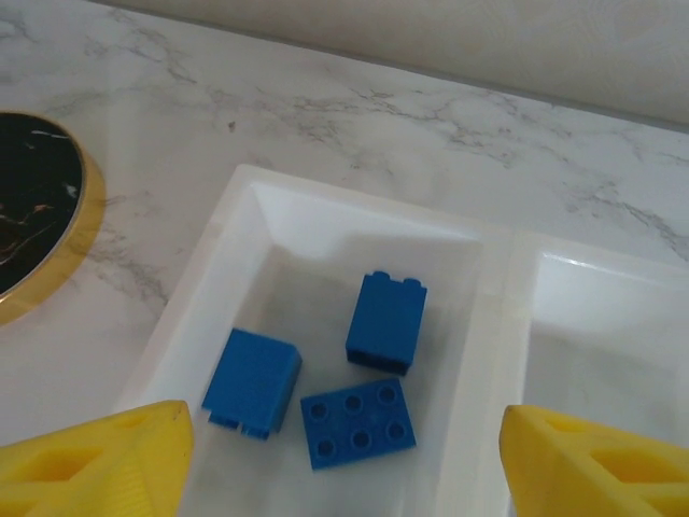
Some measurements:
Q: From the camera's viewpoint, on which side of the black-and-gold disc is the blue lego at (360, 422) not located: right or left?
A: left
Q: A mislabeled point sits on the black-and-gold disc although it was supposed to mark the blue lego at (360, 422). Is the mistake an offset to the left or right?
A: left
